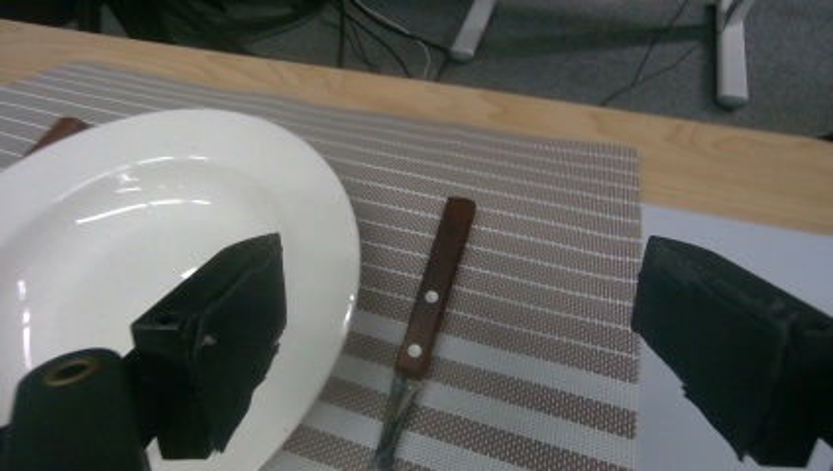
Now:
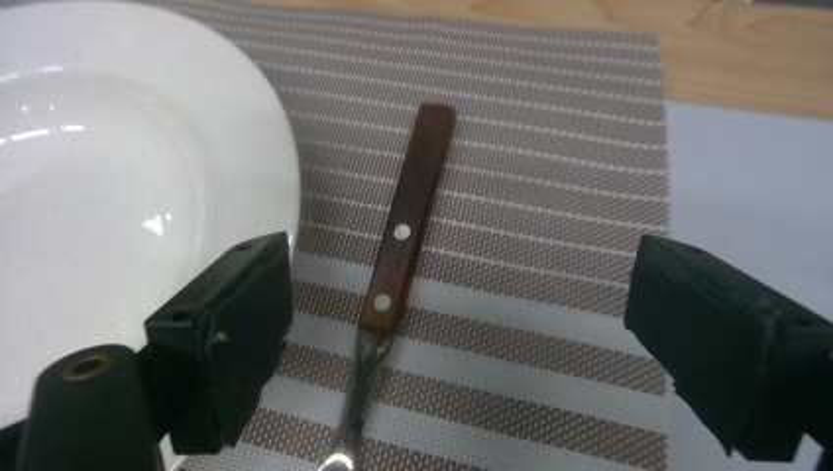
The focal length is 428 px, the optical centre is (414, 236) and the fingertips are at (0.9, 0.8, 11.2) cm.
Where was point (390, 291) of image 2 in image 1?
[420, 342]
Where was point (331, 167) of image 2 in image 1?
[376, 242]
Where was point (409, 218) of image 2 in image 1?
[437, 286]
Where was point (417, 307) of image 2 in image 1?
[440, 356]
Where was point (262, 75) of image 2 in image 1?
[327, 165]
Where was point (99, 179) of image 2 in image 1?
[202, 241]
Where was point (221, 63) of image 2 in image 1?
[297, 156]
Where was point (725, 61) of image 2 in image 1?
[694, 171]
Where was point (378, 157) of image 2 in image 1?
[413, 236]
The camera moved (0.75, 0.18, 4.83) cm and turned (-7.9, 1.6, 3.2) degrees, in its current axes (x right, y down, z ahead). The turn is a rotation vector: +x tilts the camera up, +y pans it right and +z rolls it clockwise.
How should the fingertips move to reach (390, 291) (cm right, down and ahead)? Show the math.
Match in image 1: (420, 342)
Lens distortion: small
Without the rotation = (420, 342) rotated by (7.9, -1.6, -3.2) degrees = (412, 281)
Disparity in x = 412 − 390 = 22 px
Pixels from centre = 412 − 414 = -2 px
Depth = (focal length × move right − pixels from centre × move ahead) ÷ disparity = (428 × 0.75 − (-2) × 4.83) ÷ 22 = (321 − (-9.66)) ÷ 22 = 330.66 ÷ 22 = 15.0 cm
Right of the camera = (x − centre x) × depth ÷ focal length = (390 − 414) × 15.0 ÷ 428 = -0.8 cm
Down from the camera = (y − centre y) × depth ÷ focal length = (291 − 236) × 15.0 ÷ 428 = 1.9 cm
From the fingertips = (right, down, depth) − fingertips = (-0.8, 1.9, 15.0) − (0.9, 0.8, 11.2) = (-1.7, 1.1, 3.8) cm
Between the fingers? no
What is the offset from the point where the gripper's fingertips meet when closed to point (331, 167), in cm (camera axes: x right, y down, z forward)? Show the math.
Match in image 1: (376, 242)
Lens distortion: small
Without the rotation = (376, 242) rotated by (7.9, -1.6, -3.2) degrees = (362, 185)
Disparity in x = 362 − 331 = 31 px
Pixels from centre = 362 − 414 = -52 px
Depth = (focal length × move right − pixels from centre × move ahead) ÷ disparity = (428 × 0.75 − (-52) × 4.83) ÷ 31 = (321 − (-251.16)) ÷ 31 = 572.16 ÷ 31 = 18.5 cm
Right of the camera = (x − centre x) × depth ÷ focal length = (331 − 414) × 18.5 ÷ 428 = -3.6 cm
Down from the camera = (y − centre y) × depth ÷ focal length = (167 − 236) × 18.5 ÷ 428 = -3.0 cm
From the fingertips = (right, down, depth) − fingertips = (-3.6, -3.0, 18.5) − (0.9, 0.8, 11.2) = (-4.5, -3.8, 7.3) cm
Between the fingers? no
